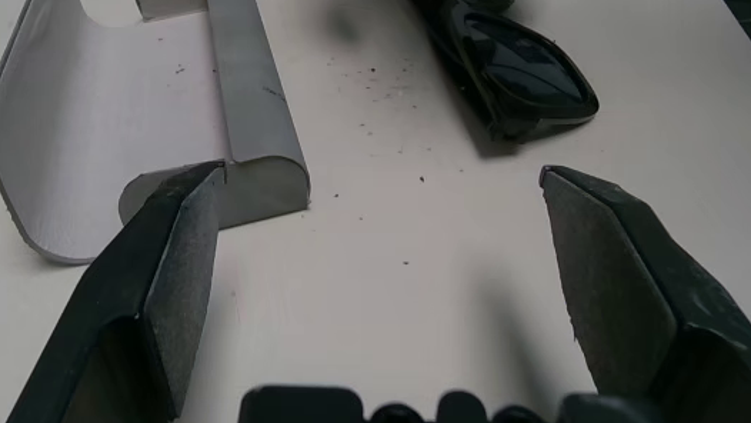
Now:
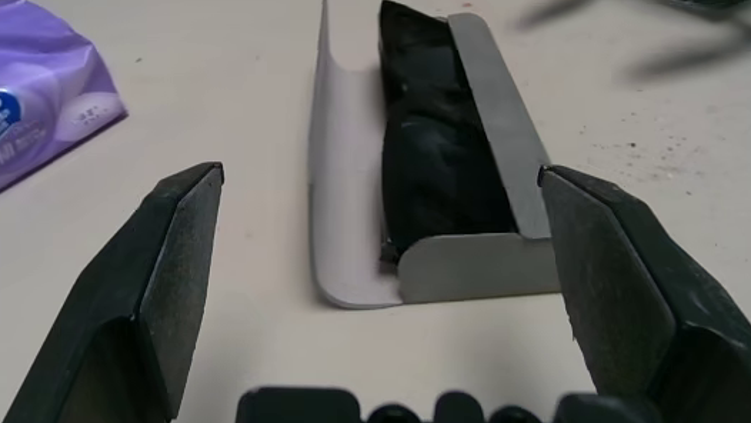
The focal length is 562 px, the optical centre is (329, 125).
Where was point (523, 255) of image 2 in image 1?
[240, 181]
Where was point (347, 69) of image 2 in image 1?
[108, 26]
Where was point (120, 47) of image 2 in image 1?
out of view
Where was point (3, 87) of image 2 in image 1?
out of view
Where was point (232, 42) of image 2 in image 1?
out of view
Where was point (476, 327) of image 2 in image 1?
hidden
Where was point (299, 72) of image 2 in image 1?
hidden
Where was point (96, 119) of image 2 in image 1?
out of view
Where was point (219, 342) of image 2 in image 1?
out of view
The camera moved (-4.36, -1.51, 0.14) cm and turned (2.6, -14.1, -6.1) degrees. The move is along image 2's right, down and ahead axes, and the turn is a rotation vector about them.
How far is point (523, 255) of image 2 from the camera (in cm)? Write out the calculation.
Match in image 1: (240, 181)
Lens distortion: small
Corrected for the turn = (240, 181) rotated by (-2.6, 14.1, 6.1) degrees = (372, 204)
Disparity in x = 372 - 523 = -151 px
Pixels from centre = 372 - 329 = 43 px
Depth = (focal length * move right - pixels from centre * move ahead) / disparity = (562 * (-4.36) - 43 * 0.14) / (-151) = (-2450.32 - 6.02) / (-151) = -2456.34 / (-151) = 16.3 cm
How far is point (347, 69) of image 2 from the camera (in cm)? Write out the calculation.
Match in image 1: (108, 26)
Lens distortion: small
Corrected for the turn = (108, 26) rotated by (-2.6, 14.1, 6.1) degrees = (267, 43)
Disparity in x = 267 - 347 = -80 px
Pixels from centre = 267 - 329 = -62 px
Depth = (focal length * move right - pixels from centre * move ahead) / disparity = (562 * (-4.36) - (-62) * 0.14) / (-80) = (-2450.32 - (-8.68)) / (-80) = -2441.64 / (-80) = 30.5 cm
